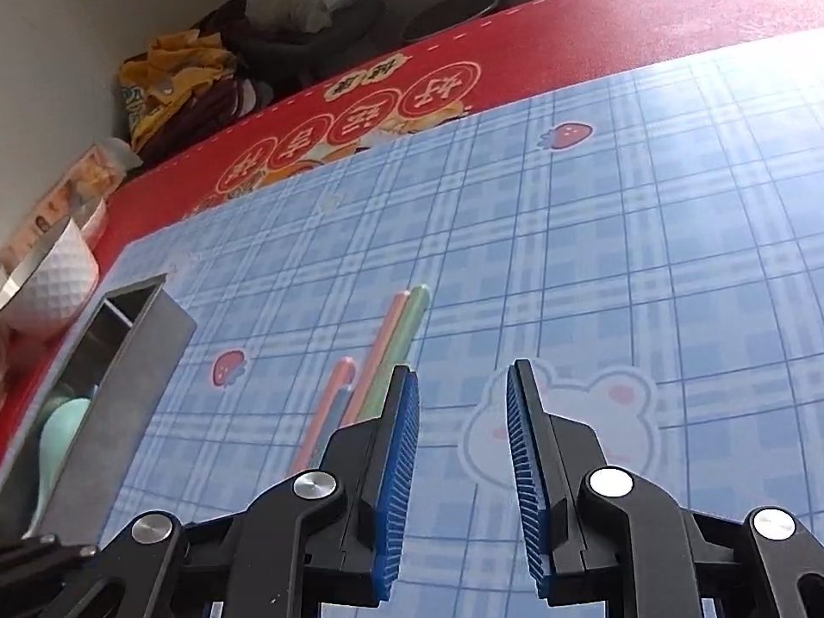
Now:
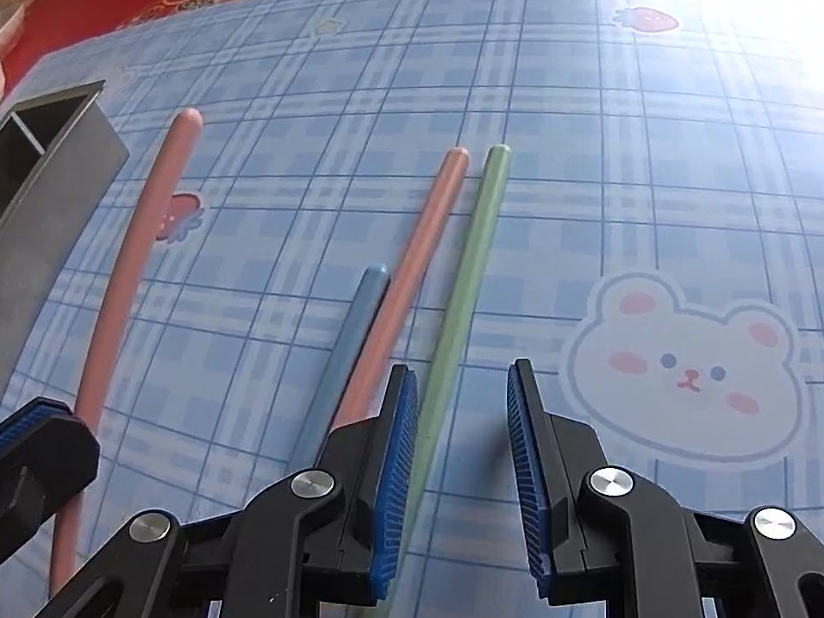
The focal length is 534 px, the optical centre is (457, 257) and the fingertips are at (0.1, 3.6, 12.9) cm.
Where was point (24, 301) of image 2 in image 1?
[126, 435]
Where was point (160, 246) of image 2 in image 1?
[219, 390]
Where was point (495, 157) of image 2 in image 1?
[430, 292]
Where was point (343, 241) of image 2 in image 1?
[331, 372]
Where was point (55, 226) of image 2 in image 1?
[144, 381]
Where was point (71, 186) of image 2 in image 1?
[154, 352]
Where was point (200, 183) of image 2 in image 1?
[244, 341]
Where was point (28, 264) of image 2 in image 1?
[126, 409]
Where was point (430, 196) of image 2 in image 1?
[381, 331]
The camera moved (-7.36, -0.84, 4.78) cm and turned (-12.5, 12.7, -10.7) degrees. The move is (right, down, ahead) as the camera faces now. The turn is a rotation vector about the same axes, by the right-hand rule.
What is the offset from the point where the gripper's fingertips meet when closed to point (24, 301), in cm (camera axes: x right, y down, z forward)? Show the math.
Match in image 1: (126, 435)
Lens distortion: too large to triangulate
Estimated depth: about 16.3 cm
Right of the camera: about -17.6 cm
Down from the camera: about 1.8 cm
From the fingertips = (right, down, depth) - fingertips = (-17.6, 1.8, 16.3) - (0.1, 3.6, 12.9) = (-17.7, -1.8, 3.4) cm
Would closing now pinch that exact spot? no
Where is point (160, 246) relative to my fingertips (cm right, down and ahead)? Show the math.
Match in image 1: (219, 390)
Lens distortion: large, but it has little effect on this depth
Without the rotation = (219, 390) rotated by (12.5, -12.7, 10.7) degrees = (54, 218)
Disparity in x = 54 - 160 = -106 px
Pixels from centre = 54 - 457 = -403 px
Depth = (focal length * move right - pixels from centre * move ahead) / disparity = (534 * (-7.36) - (-403) * 4.78) / (-106) = (-3930.24 - (-1926.34)) / (-106) = -2003.9 / (-106) = 18.9 cm
Right of the camera: about -11.8 cm
Down from the camera: about -0.4 cm
From the fingertips = (right, down, depth) - fingertips = (-11.8, -0.4, 18.9) - (0.1, 3.6, 12.9) = (-11.9, -4.0, 6.0) cm
Would closing now pinch that exact spot? no
